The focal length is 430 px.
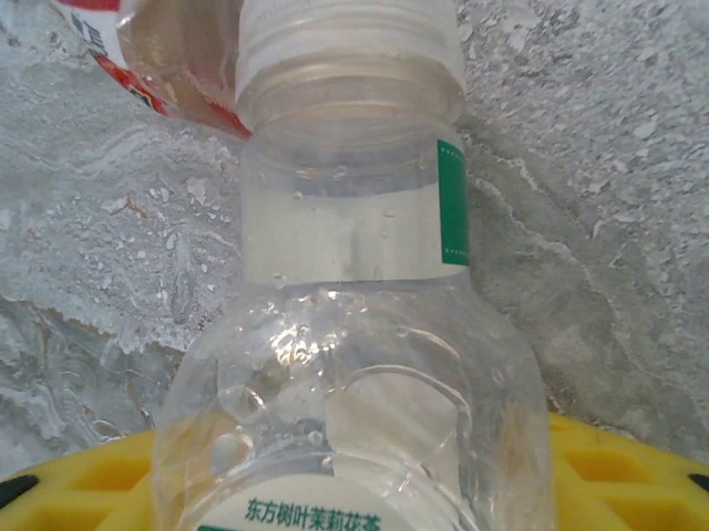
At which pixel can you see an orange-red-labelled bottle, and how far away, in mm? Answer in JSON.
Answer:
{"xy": [166, 50], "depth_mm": 80}

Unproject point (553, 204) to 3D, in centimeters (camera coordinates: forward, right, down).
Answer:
(9.2, 4.2, -1.3)

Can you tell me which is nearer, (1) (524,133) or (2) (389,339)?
(2) (389,339)

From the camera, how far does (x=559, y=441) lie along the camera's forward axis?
0.239 feet

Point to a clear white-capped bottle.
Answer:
(349, 321)

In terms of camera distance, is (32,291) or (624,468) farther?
(32,291)

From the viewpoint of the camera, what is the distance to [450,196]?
73 millimetres

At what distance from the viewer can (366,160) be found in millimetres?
68

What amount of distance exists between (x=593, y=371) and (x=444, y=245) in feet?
0.150

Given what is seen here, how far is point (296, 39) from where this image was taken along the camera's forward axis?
6.9cm

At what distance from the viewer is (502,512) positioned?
0.060 meters

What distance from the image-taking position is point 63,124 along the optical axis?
0.585ft

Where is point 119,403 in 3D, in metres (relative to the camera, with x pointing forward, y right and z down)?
(0.159, -0.088, 0.051)

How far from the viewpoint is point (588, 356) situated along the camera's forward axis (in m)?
0.089

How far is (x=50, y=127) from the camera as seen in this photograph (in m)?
0.183

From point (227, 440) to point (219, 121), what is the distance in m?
0.073

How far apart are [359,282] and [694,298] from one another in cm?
6.5

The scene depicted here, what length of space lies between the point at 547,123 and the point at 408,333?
0.197 ft
